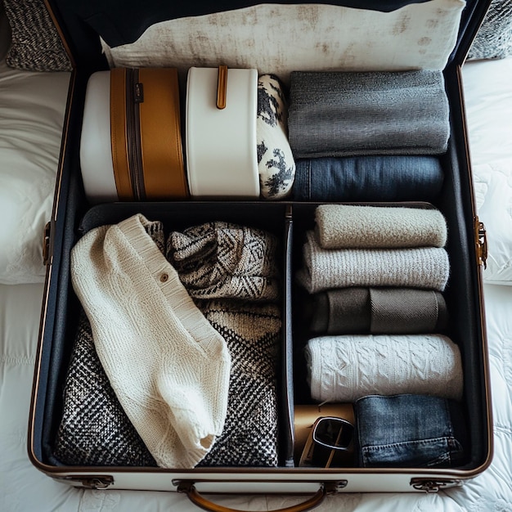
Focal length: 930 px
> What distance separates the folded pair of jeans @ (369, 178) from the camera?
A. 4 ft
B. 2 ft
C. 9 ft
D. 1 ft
A
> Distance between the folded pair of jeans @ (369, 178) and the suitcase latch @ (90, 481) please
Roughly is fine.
2 ft
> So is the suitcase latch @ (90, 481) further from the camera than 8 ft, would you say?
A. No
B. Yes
A
